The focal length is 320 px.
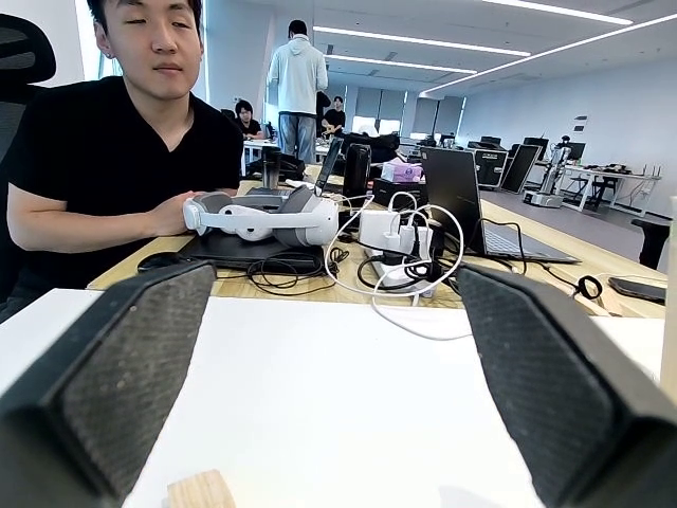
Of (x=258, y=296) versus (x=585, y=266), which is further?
(x=585, y=266)

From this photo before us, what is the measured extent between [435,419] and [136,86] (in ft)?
2.38

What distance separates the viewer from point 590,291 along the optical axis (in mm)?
599

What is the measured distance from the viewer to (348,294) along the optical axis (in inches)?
19.84

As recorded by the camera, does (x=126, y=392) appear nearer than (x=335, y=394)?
Yes

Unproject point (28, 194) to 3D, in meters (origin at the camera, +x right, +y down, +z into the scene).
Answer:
(-0.543, -0.120, 0.558)

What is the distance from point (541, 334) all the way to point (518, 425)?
2.3cm

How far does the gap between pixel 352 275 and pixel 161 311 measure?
1.655 feet

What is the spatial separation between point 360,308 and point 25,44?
3.324 feet

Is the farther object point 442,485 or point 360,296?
point 360,296

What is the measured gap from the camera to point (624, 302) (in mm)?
577

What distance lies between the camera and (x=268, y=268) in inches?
21.87

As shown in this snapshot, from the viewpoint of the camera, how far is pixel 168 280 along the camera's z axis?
0.236 feet

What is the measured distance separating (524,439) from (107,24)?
0.77 metres

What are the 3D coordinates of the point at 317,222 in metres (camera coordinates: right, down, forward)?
(-0.034, -0.071, 0.569)

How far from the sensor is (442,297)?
530 mm

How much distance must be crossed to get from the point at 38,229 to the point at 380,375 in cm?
63.5

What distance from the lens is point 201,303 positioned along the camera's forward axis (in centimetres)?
8.9

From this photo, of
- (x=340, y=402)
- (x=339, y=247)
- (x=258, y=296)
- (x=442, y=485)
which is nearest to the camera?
(x=442, y=485)

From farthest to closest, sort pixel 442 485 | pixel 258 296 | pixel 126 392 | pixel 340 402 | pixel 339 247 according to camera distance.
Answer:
1. pixel 339 247
2. pixel 258 296
3. pixel 340 402
4. pixel 442 485
5. pixel 126 392

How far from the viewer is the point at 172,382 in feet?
0.24

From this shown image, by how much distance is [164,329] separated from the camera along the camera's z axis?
70 millimetres

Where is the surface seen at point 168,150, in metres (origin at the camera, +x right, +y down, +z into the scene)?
(-0.356, -0.236, 0.682)
